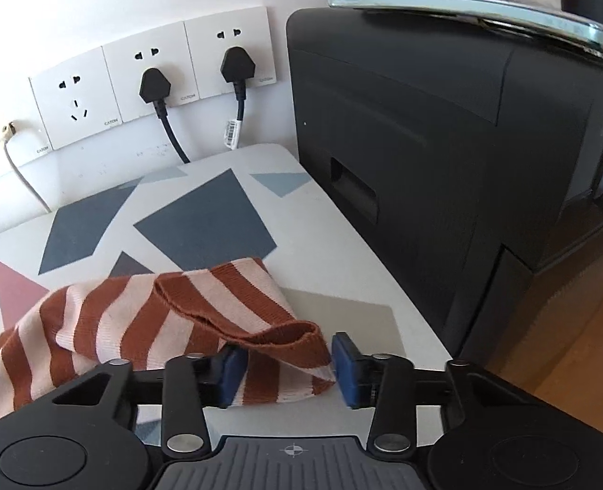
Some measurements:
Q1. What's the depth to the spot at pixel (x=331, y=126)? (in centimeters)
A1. 28cm

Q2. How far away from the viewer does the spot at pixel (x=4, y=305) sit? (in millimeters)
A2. 212mm

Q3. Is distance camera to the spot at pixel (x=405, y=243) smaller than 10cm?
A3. no

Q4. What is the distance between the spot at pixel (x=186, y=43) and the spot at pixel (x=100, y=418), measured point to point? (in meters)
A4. 0.35m

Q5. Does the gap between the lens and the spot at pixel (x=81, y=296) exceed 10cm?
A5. yes

